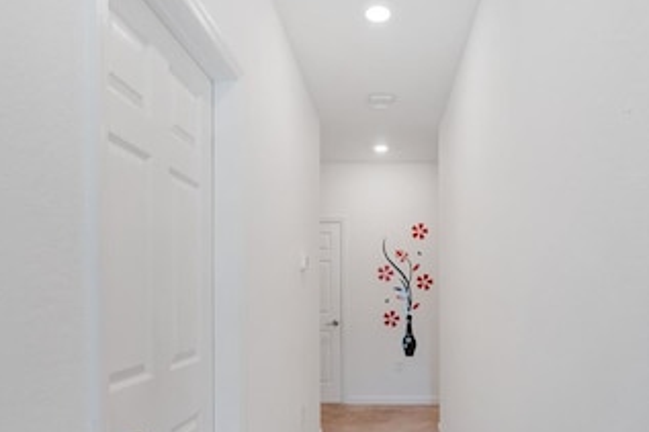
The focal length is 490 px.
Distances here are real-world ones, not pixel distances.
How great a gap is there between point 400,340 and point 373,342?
0.31 m

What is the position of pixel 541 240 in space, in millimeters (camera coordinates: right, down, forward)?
(692, 85, 1460)

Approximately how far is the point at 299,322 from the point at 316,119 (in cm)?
174

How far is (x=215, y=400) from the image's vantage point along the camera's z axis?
1.80 m

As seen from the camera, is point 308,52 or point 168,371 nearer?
point 168,371

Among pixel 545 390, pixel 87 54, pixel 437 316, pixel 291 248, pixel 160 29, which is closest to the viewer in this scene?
pixel 87 54

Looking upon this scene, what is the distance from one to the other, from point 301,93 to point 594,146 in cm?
260

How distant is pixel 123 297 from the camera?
1.24 meters

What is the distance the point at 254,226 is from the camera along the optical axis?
2202mm

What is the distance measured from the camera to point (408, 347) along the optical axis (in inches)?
205

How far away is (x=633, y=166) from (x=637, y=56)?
0.21 m

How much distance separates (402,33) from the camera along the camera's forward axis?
9.85 ft

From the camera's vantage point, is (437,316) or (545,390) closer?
(545,390)

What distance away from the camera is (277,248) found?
2.64 metres

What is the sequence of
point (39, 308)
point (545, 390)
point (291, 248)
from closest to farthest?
point (39, 308) < point (545, 390) < point (291, 248)

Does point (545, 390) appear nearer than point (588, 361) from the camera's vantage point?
No

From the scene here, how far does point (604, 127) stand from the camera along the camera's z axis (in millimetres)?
1048

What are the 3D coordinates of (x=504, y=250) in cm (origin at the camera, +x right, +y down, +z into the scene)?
(76, 16, 193)

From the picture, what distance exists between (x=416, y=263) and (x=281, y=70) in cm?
316

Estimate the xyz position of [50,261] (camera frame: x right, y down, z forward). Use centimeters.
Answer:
(-49, 10, 95)

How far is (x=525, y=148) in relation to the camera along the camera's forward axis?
167cm

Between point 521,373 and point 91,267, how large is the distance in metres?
1.38

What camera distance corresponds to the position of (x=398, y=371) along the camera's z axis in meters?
5.25
